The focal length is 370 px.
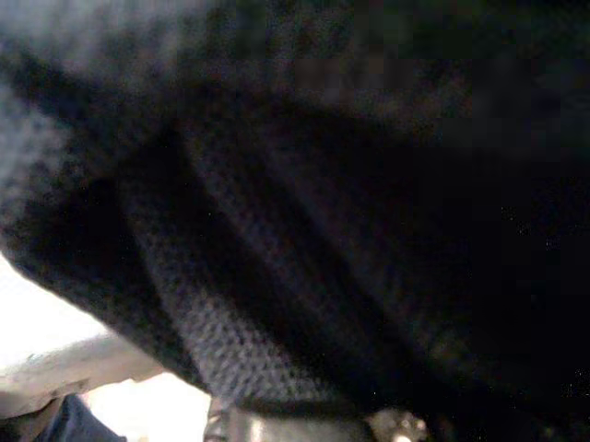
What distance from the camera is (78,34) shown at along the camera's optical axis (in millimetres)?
56

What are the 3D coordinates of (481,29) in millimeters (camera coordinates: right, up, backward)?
(27, 27, -52)

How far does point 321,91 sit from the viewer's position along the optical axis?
0.210 feet

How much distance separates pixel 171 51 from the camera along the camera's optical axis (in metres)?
0.065

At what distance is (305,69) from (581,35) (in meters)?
0.039

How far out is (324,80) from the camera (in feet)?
0.210

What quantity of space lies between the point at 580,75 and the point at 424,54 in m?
0.029

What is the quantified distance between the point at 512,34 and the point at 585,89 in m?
0.014

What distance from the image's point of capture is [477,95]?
0.207ft

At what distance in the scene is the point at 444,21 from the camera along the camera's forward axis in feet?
0.149

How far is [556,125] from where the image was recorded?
0.058m

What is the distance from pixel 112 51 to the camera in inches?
2.14

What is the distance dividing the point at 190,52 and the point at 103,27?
0.051 ft

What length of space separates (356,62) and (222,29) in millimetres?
17

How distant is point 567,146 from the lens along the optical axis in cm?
6.3

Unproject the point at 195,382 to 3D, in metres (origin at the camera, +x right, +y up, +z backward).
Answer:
(-0.014, -0.024, -0.055)

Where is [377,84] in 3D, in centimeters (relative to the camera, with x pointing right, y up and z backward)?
(1.6, 2.6, -7.3)
